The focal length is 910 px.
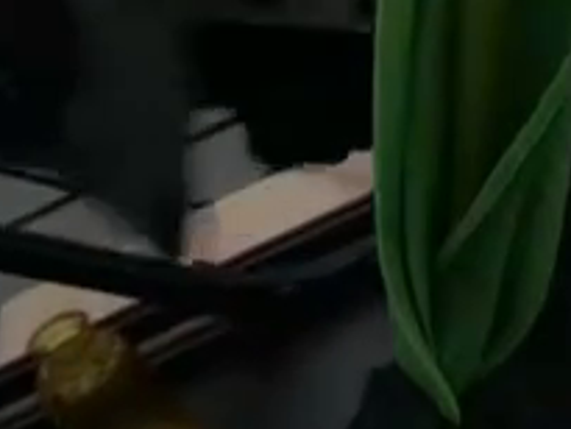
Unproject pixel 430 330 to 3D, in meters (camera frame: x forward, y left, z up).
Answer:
(0.094, -0.016, -0.012)

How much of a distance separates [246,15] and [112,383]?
32.7 centimetres

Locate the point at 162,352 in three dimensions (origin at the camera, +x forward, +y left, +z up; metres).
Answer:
(0.581, 0.077, -0.089)

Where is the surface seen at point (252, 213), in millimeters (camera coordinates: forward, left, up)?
(680, 24, 0)

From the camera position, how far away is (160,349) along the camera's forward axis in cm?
58.1

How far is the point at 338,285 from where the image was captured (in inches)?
22.27

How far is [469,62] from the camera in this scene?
3.63 inches

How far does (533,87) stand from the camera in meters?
0.092

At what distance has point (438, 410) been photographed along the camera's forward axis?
8.8cm

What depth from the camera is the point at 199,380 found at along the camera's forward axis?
56.4 cm

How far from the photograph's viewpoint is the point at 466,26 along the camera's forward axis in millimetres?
91

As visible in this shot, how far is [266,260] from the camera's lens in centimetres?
60.6

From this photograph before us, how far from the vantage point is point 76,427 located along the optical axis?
473 mm
